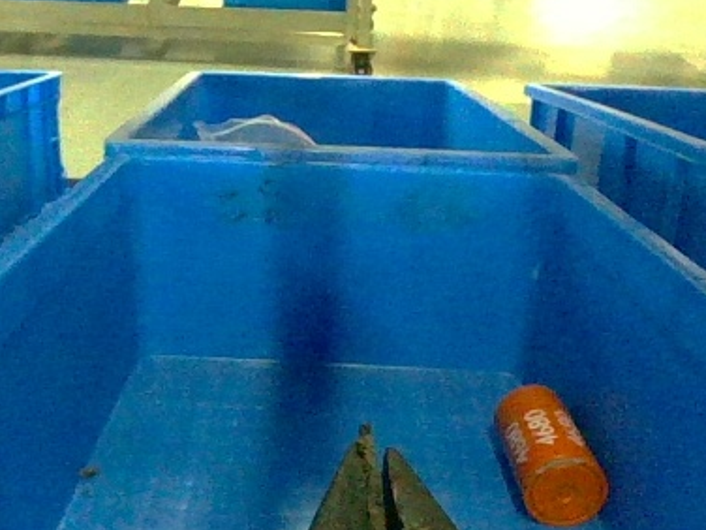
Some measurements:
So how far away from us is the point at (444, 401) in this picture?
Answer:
It's 541 millimetres away.
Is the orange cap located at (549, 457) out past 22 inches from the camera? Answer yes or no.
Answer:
no
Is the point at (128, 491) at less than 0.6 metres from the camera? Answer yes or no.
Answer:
yes
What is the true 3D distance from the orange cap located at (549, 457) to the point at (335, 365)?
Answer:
It comes to 199 millimetres.
